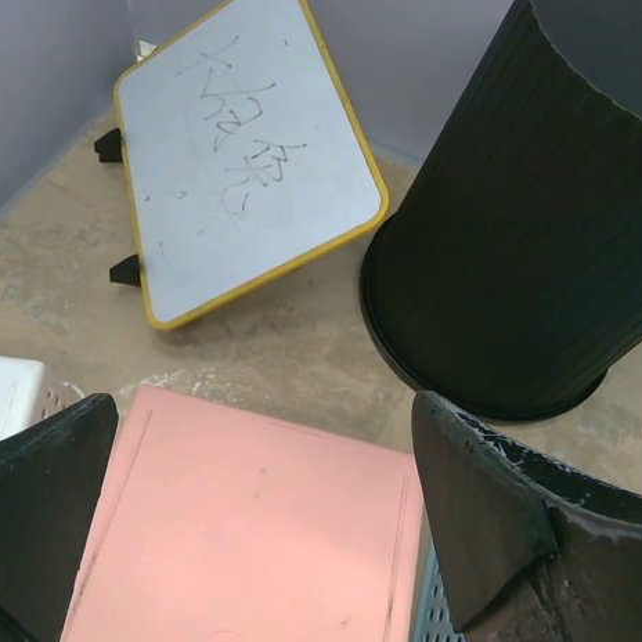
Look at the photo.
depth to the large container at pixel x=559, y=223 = 28.2 cm.
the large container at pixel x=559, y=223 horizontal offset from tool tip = Right 15.0 cm.
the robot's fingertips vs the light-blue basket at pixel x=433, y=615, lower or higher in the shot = Higher.
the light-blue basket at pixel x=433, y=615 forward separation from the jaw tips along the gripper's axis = 0.9 cm.
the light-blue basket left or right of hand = Right.
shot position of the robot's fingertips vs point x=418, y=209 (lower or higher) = Lower.
